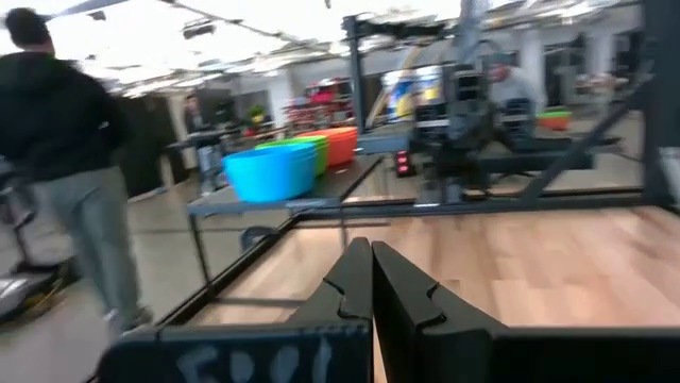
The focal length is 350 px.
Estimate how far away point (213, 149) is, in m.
4.130
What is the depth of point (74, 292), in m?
2.475
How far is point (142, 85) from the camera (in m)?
4.373
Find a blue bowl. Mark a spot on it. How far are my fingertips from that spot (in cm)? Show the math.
Where the fingertips would meet: pixel (374, 254), depth ~ 11.0 cm
Blue bowl: pixel (270, 171), depth ~ 41.6 cm
Forward = object depth - fingertip depth = 41.6 - 11.0 = 30.6 cm
Right of the fingertips ~ -9.8 cm
Down from the fingertips ~ -4.6 cm
Distance = sqrt(forward**2 + right**2 + down**2) = sqrt(30.6**2 + (-9.8)**2 + (-4.6)**2) = 32.5 cm
